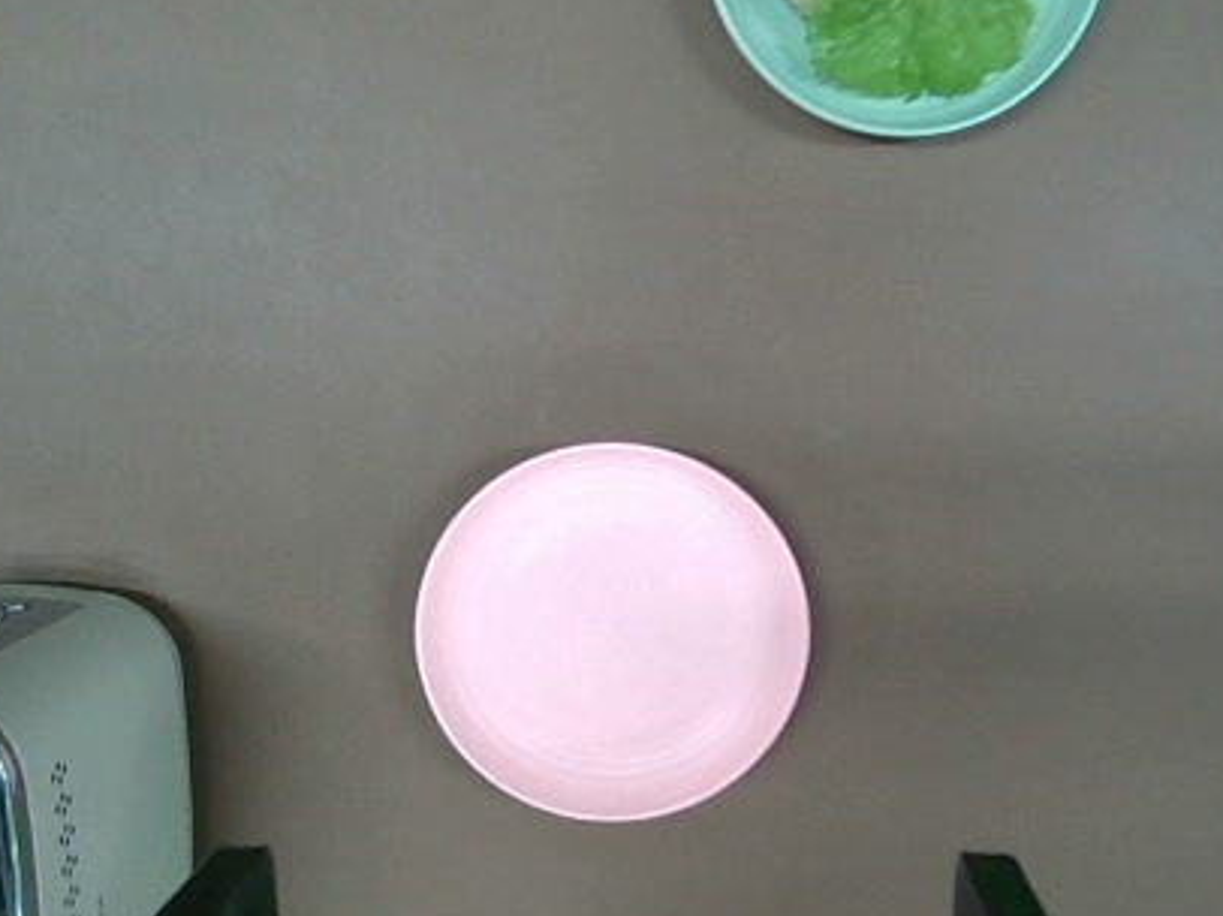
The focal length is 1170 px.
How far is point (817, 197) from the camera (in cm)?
59.2
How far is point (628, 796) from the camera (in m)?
0.620
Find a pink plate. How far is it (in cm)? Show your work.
Position in the image: (613, 619)
Edges: (417, 632), (808, 632)
Span in the image = 808 - 417 = 391 px
Actual span ≈ 20.2 cm
Depth = focal length · actual span / span in the image = 1170 · 20.2 / 391 = 60.4 cm
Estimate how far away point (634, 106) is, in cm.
58.2
